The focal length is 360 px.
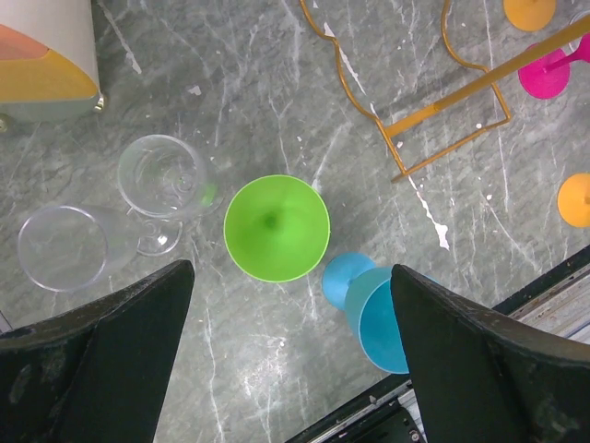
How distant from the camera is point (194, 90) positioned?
0.426 m

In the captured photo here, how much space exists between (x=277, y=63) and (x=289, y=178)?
224 millimetres

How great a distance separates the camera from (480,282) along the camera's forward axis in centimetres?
48.1

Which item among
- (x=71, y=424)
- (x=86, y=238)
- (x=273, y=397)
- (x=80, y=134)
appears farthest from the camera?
(x=273, y=397)

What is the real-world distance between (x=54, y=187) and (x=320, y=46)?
14.04 inches

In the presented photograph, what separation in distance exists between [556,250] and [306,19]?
453 millimetres

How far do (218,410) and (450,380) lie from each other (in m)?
0.420

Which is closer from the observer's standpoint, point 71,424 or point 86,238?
point 71,424

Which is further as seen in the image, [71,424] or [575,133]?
[575,133]

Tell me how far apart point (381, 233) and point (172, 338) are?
367 millimetres

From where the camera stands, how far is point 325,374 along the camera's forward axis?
46.2cm

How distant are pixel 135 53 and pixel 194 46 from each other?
67 mm

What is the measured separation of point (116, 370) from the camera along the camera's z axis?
0.294 ft

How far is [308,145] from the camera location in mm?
446

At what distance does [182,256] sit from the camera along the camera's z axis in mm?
433

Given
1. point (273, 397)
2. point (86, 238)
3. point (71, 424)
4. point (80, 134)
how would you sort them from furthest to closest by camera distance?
point (273, 397), point (80, 134), point (86, 238), point (71, 424)

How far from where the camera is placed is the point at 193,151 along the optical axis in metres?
0.260

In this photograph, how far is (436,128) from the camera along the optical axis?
46.4 cm

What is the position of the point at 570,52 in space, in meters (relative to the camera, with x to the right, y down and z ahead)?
(0.373, -0.232, 0.482)

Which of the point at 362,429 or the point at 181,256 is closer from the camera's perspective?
the point at 181,256

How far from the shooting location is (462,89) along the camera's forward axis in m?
0.362

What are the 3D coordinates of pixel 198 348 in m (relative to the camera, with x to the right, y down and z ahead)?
(-0.117, 0.152, 0.441)

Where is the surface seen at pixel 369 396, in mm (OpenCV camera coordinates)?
(100, 230, 479)
